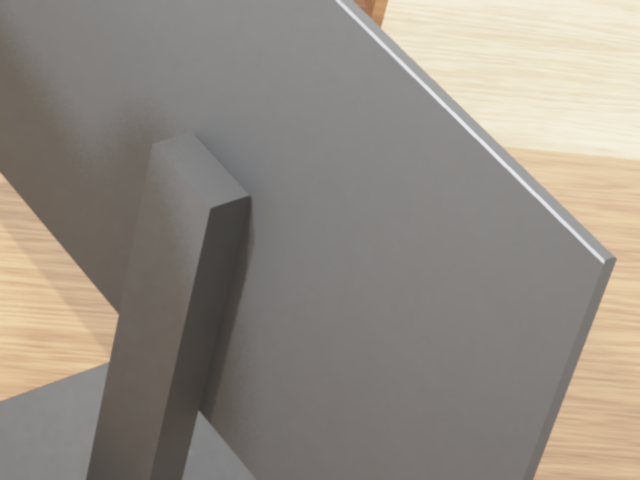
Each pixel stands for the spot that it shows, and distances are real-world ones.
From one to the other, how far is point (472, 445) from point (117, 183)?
309 mm

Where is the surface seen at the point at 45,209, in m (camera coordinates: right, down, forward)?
(-0.165, -0.018, 1.449)

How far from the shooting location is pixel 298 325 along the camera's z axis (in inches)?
49.51

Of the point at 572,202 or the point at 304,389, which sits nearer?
the point at 304,389

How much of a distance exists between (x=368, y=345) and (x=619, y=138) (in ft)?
6.82

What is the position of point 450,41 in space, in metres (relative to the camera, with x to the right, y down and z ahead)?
(0.180, -0.274, 3.334)

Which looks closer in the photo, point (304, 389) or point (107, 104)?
point (304, 389)

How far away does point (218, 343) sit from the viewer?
132.9 cm

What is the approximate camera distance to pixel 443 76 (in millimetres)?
3271

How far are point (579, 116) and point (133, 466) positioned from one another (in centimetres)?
195.1

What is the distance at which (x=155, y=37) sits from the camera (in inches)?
50.86

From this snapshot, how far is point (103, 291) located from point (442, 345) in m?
0.32

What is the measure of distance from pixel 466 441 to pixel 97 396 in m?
0.40

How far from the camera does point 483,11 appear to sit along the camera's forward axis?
3403 millimetres

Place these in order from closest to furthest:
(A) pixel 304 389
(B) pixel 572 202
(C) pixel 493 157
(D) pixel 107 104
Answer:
(C) pixel 493 157
(A) pixel 304 389
(D) pixel 107 104
(B) pixel 572 202

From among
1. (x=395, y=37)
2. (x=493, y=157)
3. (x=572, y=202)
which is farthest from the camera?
(x=395, y=37)

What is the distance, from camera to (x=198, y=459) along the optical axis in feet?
4.86

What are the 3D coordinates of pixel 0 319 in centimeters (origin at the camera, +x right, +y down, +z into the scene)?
(-20.5, 5.1, 155.2)

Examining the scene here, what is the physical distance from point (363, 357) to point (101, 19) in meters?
0.26

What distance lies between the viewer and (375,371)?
3.975ft

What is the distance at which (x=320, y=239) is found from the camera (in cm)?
121.8

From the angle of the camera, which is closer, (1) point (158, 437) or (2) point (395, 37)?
(1) point (158, 437)

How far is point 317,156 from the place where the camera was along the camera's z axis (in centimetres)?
120.0
